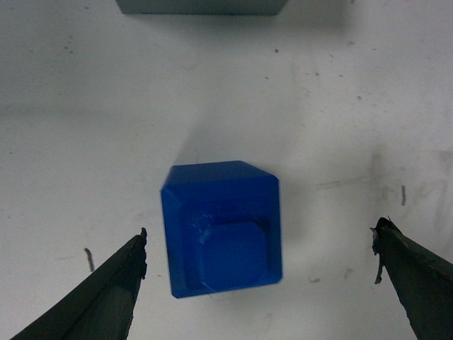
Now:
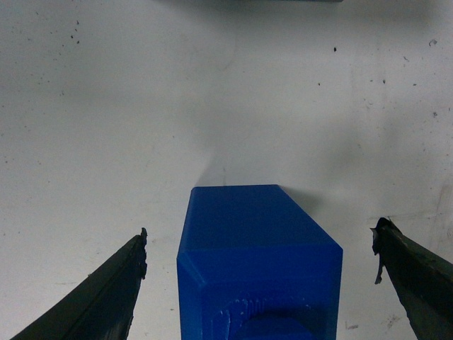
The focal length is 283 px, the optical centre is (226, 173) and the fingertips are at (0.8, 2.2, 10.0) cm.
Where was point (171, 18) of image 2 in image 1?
[146, 30]
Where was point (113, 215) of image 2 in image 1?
[105, 194]
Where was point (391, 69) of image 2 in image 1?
[321, 64]
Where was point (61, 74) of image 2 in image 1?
[58, 77]
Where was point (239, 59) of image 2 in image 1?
[202, 61]
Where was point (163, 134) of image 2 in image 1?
[144, 124]
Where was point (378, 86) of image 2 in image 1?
[313, 78]
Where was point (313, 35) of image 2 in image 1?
[259, 40]
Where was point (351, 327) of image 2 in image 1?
[314, 281]
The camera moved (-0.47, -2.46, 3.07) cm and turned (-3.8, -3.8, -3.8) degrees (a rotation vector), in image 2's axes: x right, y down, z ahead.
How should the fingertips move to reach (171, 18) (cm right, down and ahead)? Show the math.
Same point in image 1: (146, 30)
Lens distortion: small, but the parallax is too slight for a reliable depth
Depth by eye: about 12.7 cm
Right of the camera = (x - centre x) * depth / focal length = (171 - 226) * 12.7 / 283 = -2.5 cm
Down from the camera = (y - centre y) * depth / focal length = (18 - 173) * 12.7 / 283 = -7.0 cm
Offset = (right, down, depth) - fingertips = (-2.5, -7.0, 12.7) - (0.8, 2.2, 10.0) = (-3.3, -9.2, 2.7) cm
Between the fingers? no
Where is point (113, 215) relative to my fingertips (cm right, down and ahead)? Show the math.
Same point in image 1: (105, 194)
Lens distortion: small
With the camera's turn undone = (105, 194) rotated by (3.8, 3.8, 3.8) degrees = (126, 168)
Parallax in y = 168 - 215 = -47 px
Pixels from centre = 168 - 173 = -5 px
Depth = (focal length * move down - pixels from centre * move ahead) / parallax = (283 * (-2.46) - (-5) * 3.07) / (-47) = (-696.18 - (-15.35)) / (-47) = -680.83 / (-47) = 14.5 cm
Right of the camera = (x - centre x) * depth / focal length = (113 - 226) * 14.5 / 283 = -5.8 cm
Down from the camera = (y - centre y) * depth / focal length = (215 - 173) * 14.5 / 283 = 2.2 cm
Offset = (right, down, depth) - fingertips = (-5.8, 2.2, 14.5) - (0.8, 2.2, 10.0) = (-6.6, 0.0, 4.5) cm
Between the fingers? no
